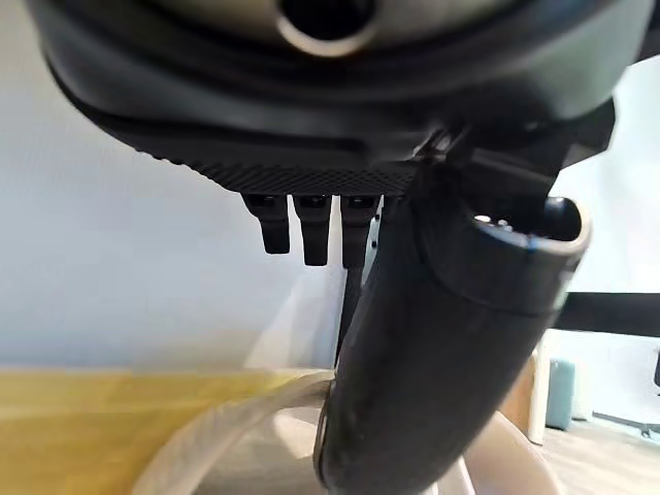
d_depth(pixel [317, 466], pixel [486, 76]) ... 0.063 m
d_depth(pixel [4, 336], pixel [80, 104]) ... 0.098 m
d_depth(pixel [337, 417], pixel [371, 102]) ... 0.039 m
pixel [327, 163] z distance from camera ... 0.064 m
